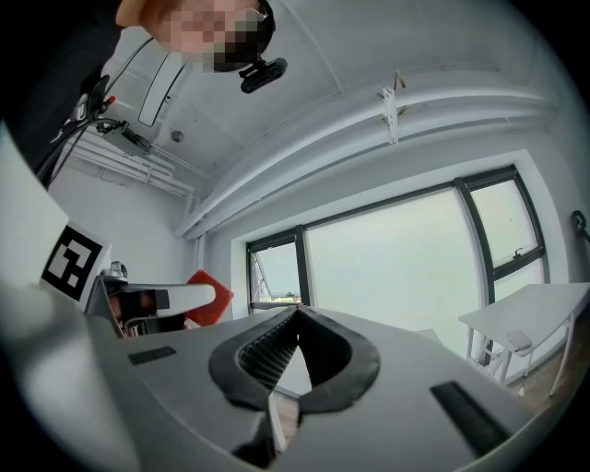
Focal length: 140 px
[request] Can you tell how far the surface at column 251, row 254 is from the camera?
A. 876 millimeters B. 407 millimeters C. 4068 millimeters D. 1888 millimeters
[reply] D
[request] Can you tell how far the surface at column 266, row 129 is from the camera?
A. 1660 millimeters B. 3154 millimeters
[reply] A
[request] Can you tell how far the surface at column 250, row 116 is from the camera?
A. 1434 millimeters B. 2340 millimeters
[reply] A
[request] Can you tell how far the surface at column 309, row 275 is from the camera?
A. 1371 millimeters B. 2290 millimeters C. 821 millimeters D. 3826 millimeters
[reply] A
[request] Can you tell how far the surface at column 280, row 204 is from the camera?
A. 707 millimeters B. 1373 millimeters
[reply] B
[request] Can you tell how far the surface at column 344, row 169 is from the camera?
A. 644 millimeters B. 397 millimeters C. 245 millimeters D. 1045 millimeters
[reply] D
